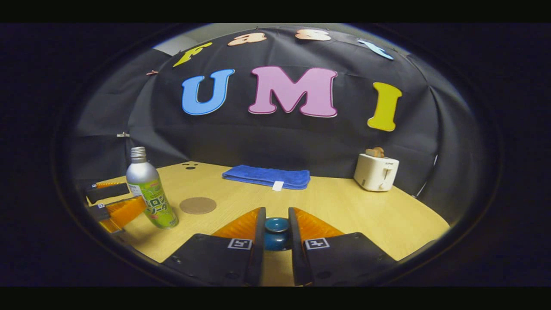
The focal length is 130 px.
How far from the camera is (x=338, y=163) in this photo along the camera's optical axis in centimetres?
57.2

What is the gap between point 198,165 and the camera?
2.081 feet

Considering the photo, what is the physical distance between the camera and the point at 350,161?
0.554 metres

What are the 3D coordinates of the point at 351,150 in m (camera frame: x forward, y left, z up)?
(0.527, -0.355, 0.079)

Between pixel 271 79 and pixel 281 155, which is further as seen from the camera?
pixel 281 155

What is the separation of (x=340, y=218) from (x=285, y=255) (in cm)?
19.2

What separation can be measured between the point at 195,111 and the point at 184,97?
130 mm

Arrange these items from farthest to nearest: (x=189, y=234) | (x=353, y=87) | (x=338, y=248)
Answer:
1. (x=353, y=87)
2. (x=189, y=234)
3. (x=338, y=248)

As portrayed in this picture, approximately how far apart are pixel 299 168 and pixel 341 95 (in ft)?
1.444

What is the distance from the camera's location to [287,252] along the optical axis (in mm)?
155

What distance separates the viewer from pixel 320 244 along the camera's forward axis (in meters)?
0.062

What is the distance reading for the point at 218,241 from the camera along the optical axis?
0.208 feet

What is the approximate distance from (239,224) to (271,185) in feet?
1.254

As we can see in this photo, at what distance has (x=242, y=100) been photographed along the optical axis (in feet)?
1.625

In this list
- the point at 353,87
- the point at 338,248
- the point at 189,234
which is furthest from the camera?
the point at 353,87

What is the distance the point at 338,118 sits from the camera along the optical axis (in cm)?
47.2

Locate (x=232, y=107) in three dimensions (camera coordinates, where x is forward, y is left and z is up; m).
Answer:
(0.517, 0.200, 0.299)

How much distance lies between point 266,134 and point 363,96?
0.511 m

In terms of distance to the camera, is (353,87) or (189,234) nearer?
(189,234)

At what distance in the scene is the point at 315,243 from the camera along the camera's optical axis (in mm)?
64

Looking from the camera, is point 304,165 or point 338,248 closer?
point 338,248

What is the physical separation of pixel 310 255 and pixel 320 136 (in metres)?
0.546

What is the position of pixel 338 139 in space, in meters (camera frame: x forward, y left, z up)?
(0.518, -0.277, 0.131)
